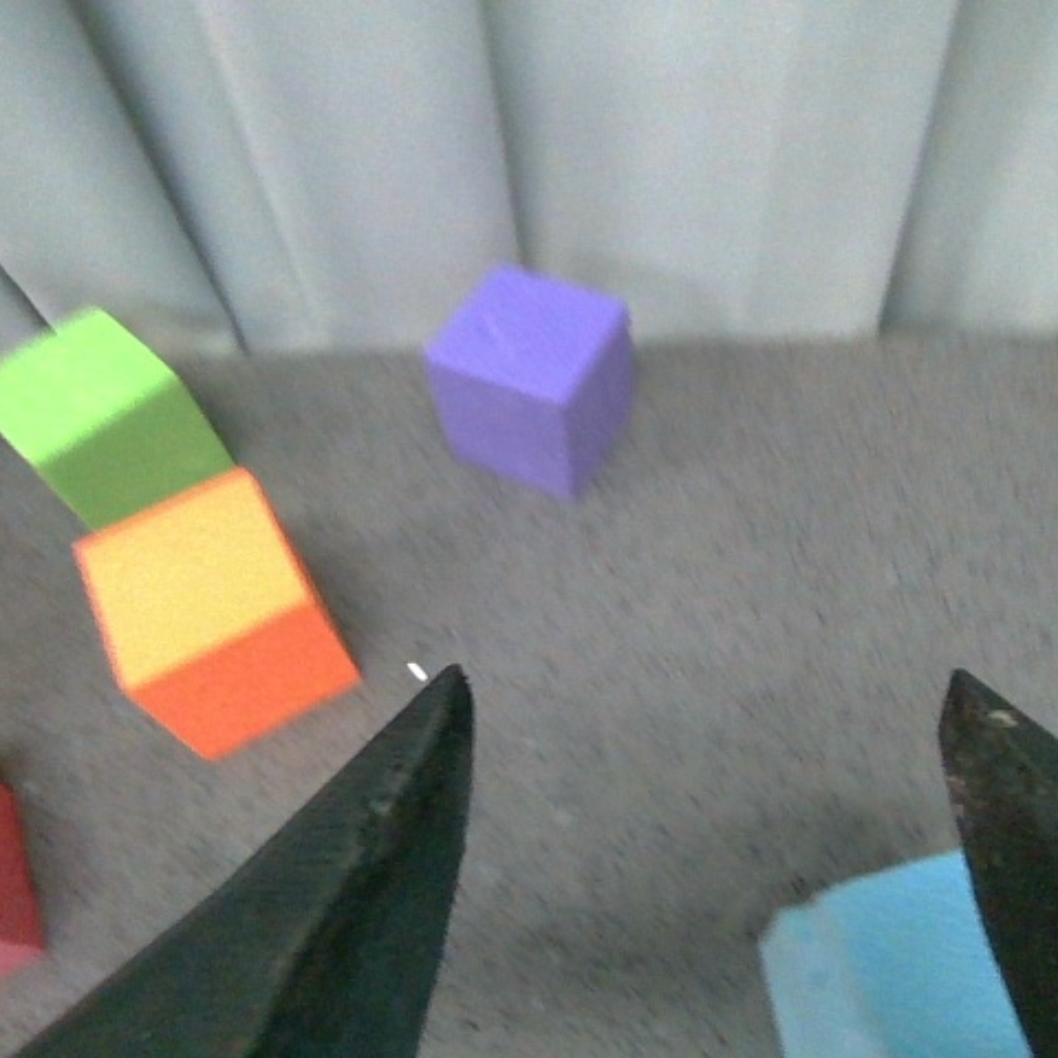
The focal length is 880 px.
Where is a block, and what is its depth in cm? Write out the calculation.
Location: (532, 358)
Edges: (494, 470), (564, 282)
Span in pixels = sqrt((564 - 494)^2 + (470 - 282)^2) = 201 px
Real span ≈ 8.5 cm
Depth = focal length * real span / span in pixels = 880 * 8.5 / 201 = 37.2 cm
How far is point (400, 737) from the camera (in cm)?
8.6
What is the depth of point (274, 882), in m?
0.067
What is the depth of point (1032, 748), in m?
0.085
